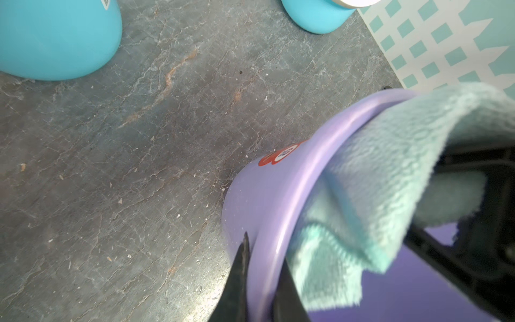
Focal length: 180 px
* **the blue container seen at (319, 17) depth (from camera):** 14.2 inches
